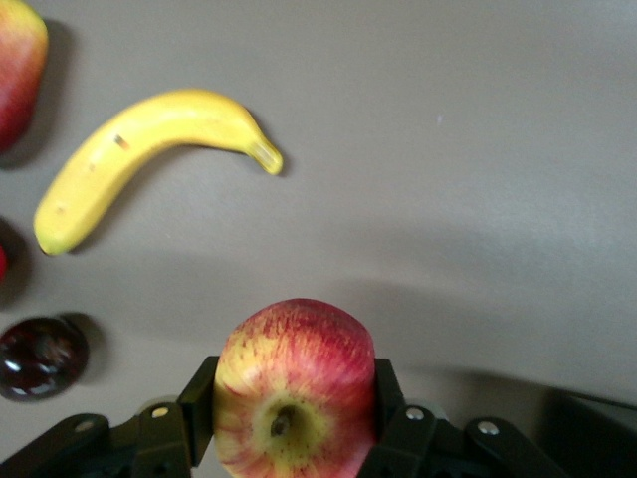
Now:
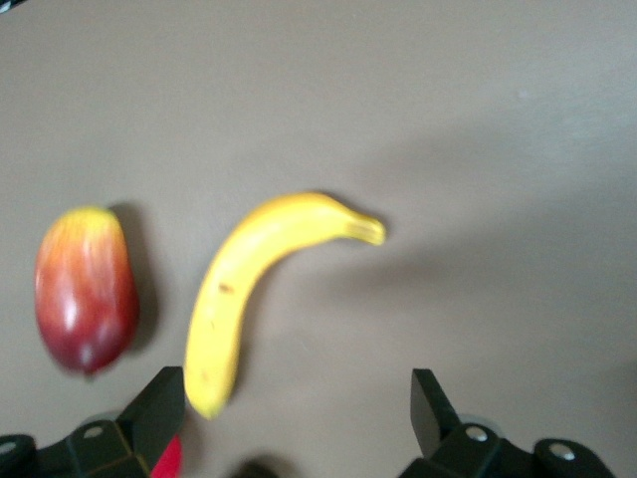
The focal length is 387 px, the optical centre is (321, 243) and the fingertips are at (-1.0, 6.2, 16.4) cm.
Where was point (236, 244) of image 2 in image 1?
[149, 108]
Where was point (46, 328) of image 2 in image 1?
out of view
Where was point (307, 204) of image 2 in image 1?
[226, 108]
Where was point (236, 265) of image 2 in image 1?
[140, 127]
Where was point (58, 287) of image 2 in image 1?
out of view
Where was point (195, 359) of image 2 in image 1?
[59, 192]
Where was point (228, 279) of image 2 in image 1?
[127, 135]
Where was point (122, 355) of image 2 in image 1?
out of view
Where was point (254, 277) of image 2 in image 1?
[151, 145]
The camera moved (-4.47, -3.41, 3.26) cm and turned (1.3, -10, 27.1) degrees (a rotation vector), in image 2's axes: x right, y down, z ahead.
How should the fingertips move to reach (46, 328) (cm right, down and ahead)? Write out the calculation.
In image 1: out of view, so can't triangulate
Estimated depth ≈ 25.7 cm
Right of the camera ≈ -18.5 cm
Down from the camera ≈ 5.7 cm
Offset = (right, down, depth) - fingertips = (-18.5, 5.7, 25.7) - (-1.0, 6.2, 16.4) = (-17.5, -0.5, 9.3) cm
Would closing now pinch that exact spot? no
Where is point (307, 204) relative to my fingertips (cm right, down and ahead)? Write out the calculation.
In image 1: (226, 108)
Lens distortion: small
Corrected for the turn = (226, 108) rotated by (-1.3, 10, -27.1) degrees = (247, 163)
Disparity in x = 247 - 307 = -60 px
Pixels from centre = 247 - 321 = -74 px
Depth = (focal length * move right - pixels from centre * move ahead) / disparity = (387 * (-4.47) - (-74) * 3.26) / (-60) = (-1729.89 - (-241.24)) / (-60) = -1488.65 / (-60) = 24.8 cm
Right of the camera = (x - centre x) * depth / focal length = (307 - 321) * 24.8 / 387 = -0.9 cm
Down from the camera = (y - centre y) * depth / focal length = (204 - 243) * 24.8 / 387 = -2.5 cm
Offset = (right, down, depth) - fingertips = (-0.9, -2.5, 24.8) - (-1.0, 6.2, 16.4) = (0.1, -8.7, 8.4) cm
Would closing now pinch that exact spot? no
